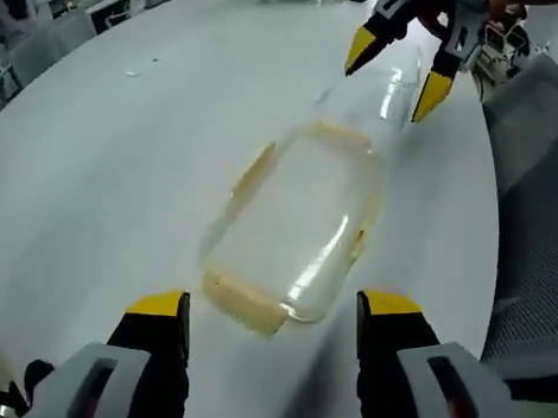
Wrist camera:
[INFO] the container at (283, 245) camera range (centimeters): 19
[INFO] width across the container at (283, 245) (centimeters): 13
